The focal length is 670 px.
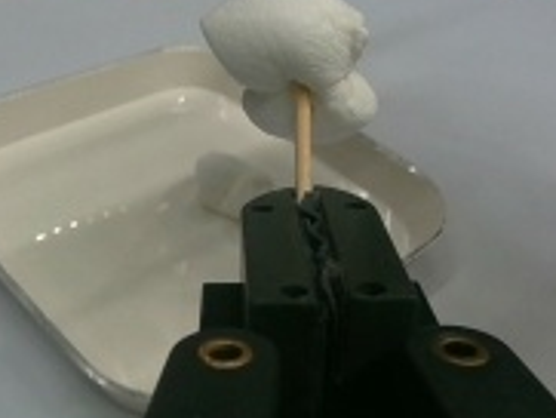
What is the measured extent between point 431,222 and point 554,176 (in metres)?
0.096

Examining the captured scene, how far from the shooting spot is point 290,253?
8.9 cm

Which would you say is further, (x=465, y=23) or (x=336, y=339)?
(x=465, y=23)

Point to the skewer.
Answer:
[302,149]

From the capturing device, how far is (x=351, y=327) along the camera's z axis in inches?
3.01

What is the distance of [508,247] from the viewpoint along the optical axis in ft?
0.875

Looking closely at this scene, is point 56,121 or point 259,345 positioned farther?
point 56,121

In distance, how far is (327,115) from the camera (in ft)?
0.457

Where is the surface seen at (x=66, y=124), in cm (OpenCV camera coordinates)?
(-8.7, -3.5, 26.9)

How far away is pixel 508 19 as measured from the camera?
446mm

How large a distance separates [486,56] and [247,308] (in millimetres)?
357

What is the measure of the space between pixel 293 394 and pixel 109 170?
0.193m

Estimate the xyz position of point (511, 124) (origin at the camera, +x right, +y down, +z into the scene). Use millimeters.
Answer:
(116, -42, 342)

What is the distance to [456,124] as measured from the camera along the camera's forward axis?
13.05 inches

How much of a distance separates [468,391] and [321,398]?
19 millimetres

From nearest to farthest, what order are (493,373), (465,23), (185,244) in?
(493,373) → (185,244) → (465,23)

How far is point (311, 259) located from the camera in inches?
3.46

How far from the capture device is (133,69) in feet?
0.942
